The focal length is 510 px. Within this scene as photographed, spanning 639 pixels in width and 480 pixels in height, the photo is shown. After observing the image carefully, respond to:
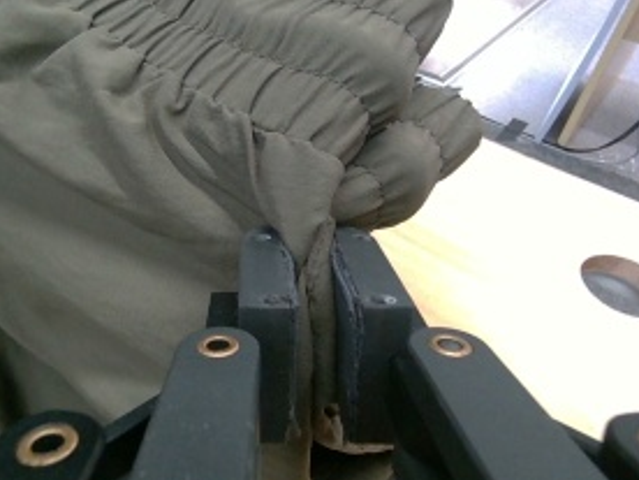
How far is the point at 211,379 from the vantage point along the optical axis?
0.194 feet

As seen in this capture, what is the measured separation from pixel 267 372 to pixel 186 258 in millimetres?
35

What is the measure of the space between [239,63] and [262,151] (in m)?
0.02

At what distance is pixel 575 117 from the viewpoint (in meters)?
1.50

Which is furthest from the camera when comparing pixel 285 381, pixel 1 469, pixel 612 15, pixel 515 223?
pixel 612 15

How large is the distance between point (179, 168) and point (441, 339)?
0.186 feet

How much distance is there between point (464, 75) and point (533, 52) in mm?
342

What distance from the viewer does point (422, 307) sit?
300 mm

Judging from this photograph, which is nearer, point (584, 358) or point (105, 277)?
point (105, 277)

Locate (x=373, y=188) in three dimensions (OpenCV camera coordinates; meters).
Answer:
(0.010, -0.010, 0.099)

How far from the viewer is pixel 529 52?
1.94 m

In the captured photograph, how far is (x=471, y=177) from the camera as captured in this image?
1.266 feet

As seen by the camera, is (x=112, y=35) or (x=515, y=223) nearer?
(x=112, y=35)

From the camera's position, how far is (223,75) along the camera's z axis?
96 millimetres

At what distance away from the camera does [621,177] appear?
57.31 inches

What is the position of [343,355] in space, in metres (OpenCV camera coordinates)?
(0.004, 0.019, 0.083)

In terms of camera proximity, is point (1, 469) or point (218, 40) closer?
point (1, 469)

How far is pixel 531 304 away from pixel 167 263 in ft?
0.85

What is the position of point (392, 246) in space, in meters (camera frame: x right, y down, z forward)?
(0.046, 0.004, 0.332)

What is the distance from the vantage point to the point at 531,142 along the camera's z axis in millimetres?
1543

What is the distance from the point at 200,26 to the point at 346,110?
0.04 meters

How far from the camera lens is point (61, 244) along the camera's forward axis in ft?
0.37

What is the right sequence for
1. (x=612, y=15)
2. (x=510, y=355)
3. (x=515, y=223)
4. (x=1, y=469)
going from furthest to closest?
(x=612, y=15), (x=515, y=223), (x=510, y=355), (x=1, y=469)
